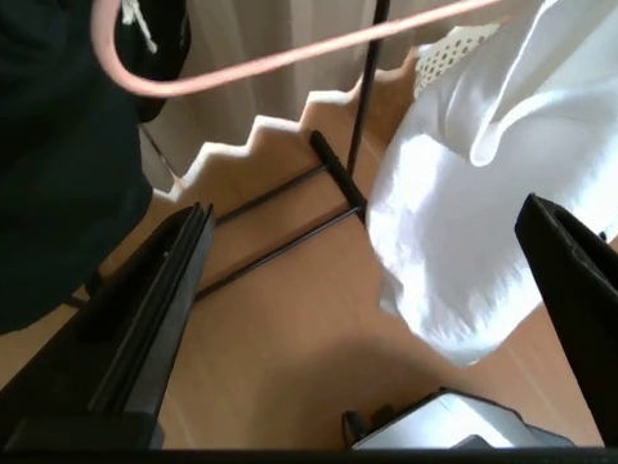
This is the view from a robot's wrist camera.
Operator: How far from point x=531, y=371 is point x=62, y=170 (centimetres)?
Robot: ~110.1 centimetres
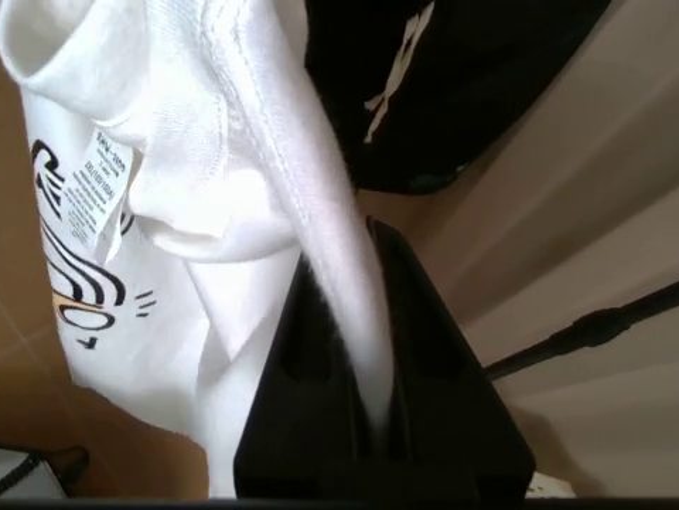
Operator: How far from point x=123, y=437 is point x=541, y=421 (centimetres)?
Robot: ~98.5 centimetres
